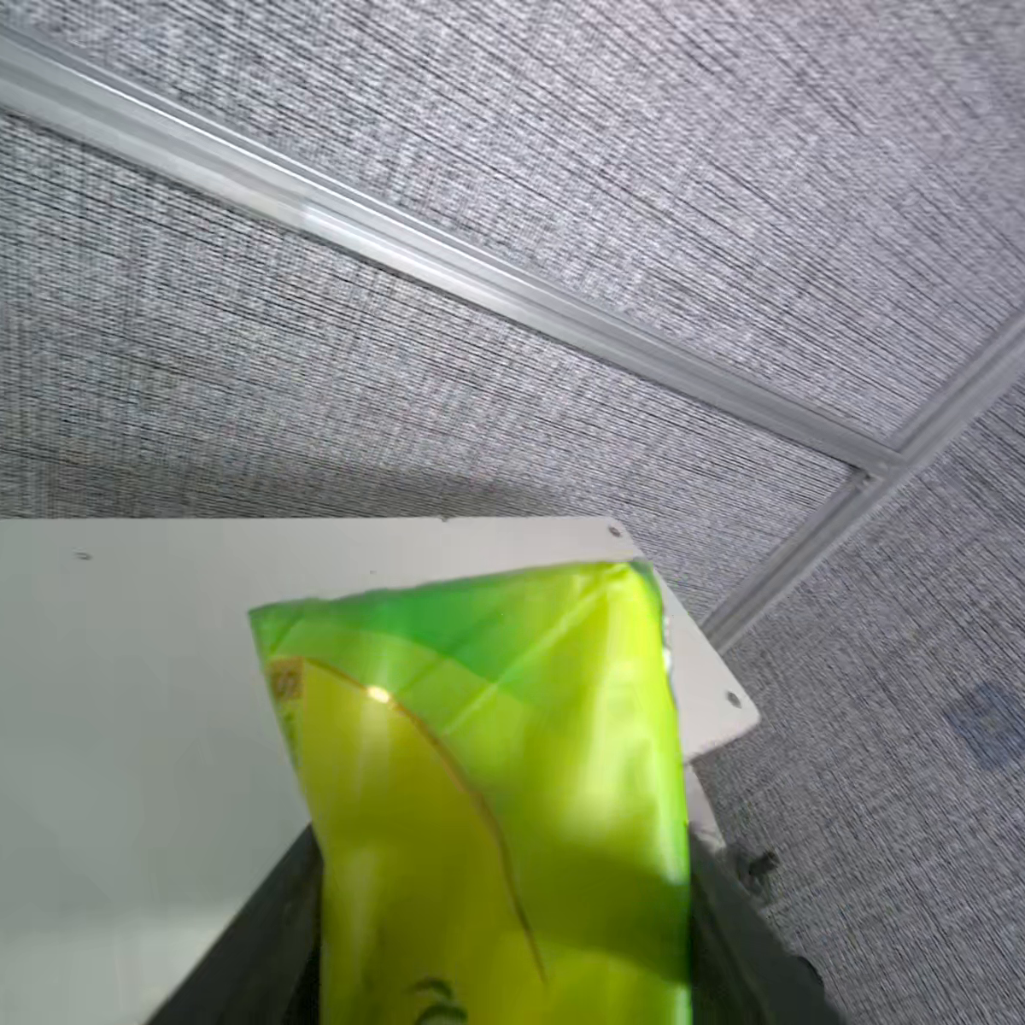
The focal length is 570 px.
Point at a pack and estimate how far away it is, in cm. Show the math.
Position in the image: (502, 782)
Edge pixels: (315, 837), (683, 786)
Size in the image = √((683 - 315)² + (837 - 786)²) = 372 px
True size ≈ 4.7 cm
Distance from the camera = focal length × true size / size in the image = 570 × 4.7 / 372 = 7.2 cm
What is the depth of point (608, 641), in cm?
7.5
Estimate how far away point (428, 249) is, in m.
0.45
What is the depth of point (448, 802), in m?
0.07
